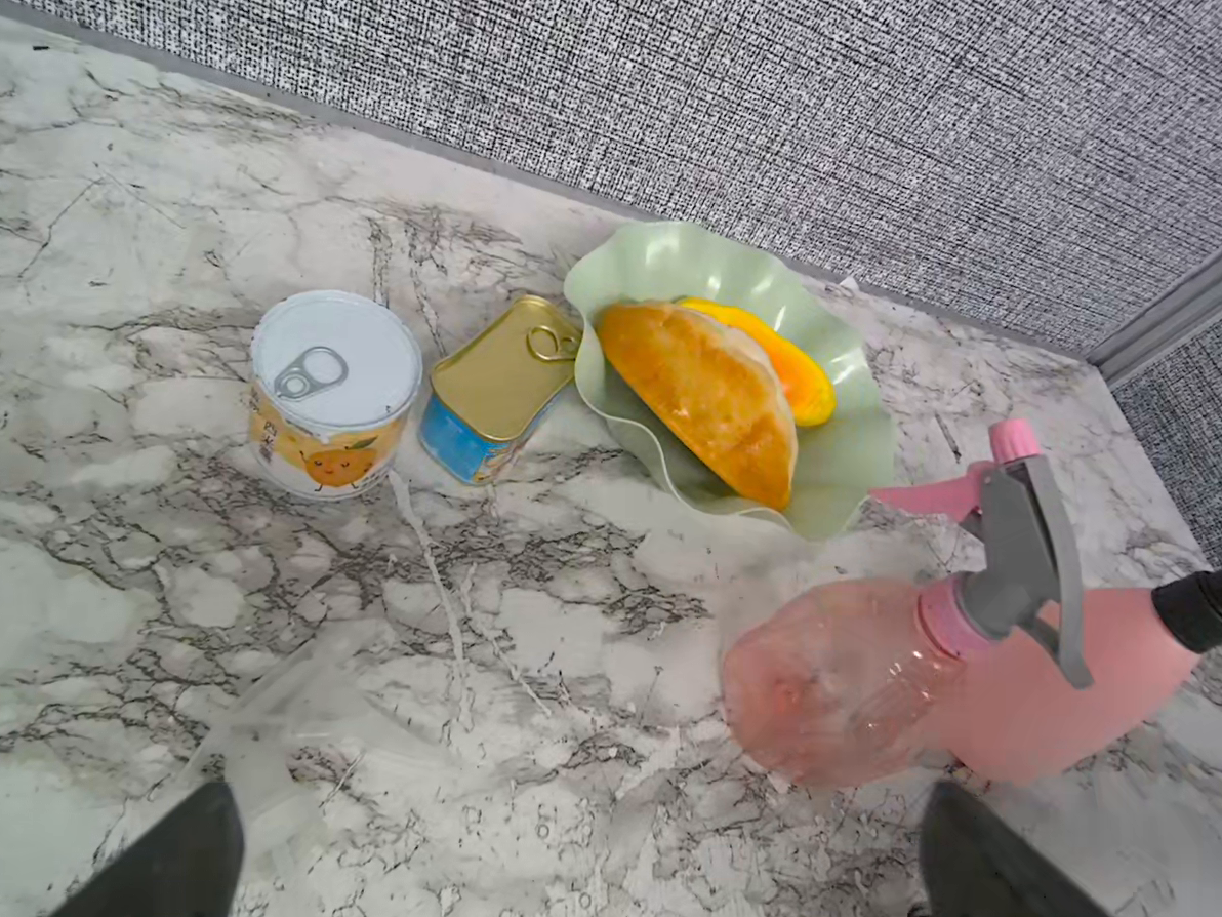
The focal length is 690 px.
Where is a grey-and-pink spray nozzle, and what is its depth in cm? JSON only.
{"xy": [1008, 504], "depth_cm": 24.7}
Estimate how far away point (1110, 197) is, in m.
0.60
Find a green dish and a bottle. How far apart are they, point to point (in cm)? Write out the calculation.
Green dish: at (665, 261), depth ≈ 46.8 cm
Bottle: at (837, 679), depth ≈ 29.1 cm
Offset in the image plane ≈ 21.0 cm
Depth offset = 46.8 - 29.1 = 17.7 cm
Total distance = √(offset in the image plane² + depth offset²) = √(21.0² + 17.7²) = 27.5 cm
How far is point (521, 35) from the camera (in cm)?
47.1
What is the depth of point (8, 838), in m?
0.23
